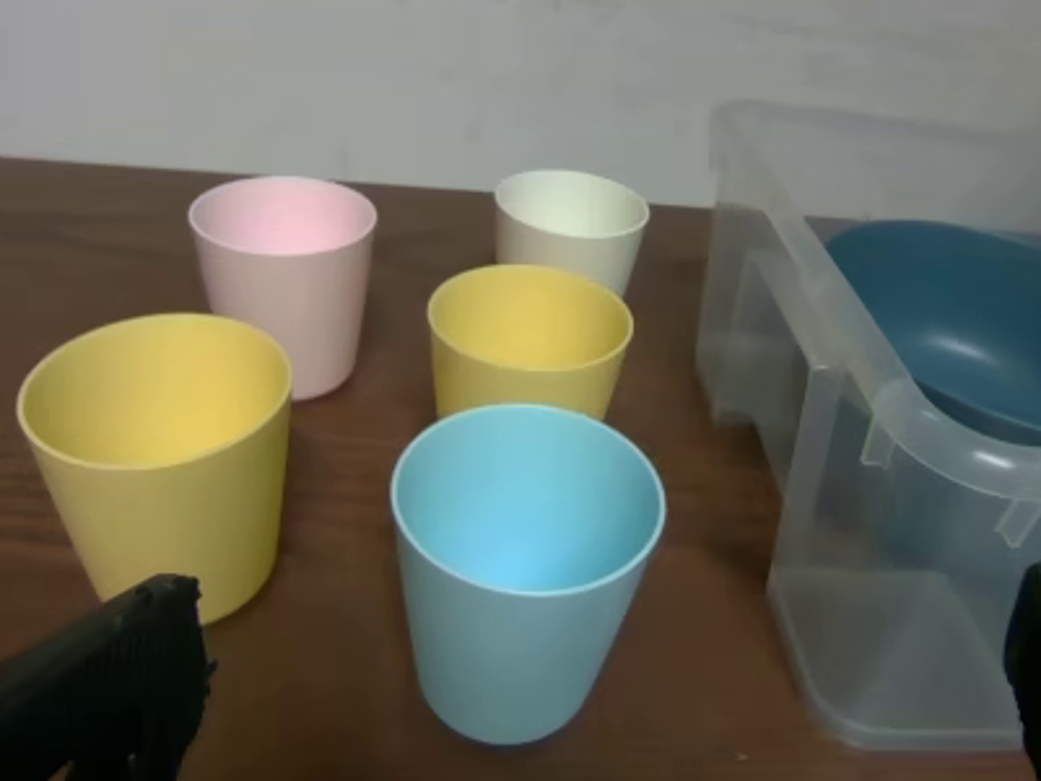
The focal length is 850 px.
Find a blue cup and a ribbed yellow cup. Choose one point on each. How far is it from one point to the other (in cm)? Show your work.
Blue cup: at (528, 494), depth ≈ 27.7 cm
Ribbed yellow cup: at (154, 403), depth ≈ 29.3 cm
Offset in the image plane ≈ 13.5 cm
Depth offset = 29.3 - 27.7 = 1.6 cm
Distance = sqrt(offset in the image plane^2 + depth offset^2) = sqrt(13.5^2 + 1.6^2) = 13.6 cm
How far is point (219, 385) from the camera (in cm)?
29.7
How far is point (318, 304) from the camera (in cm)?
35.7
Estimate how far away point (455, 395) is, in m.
0.31
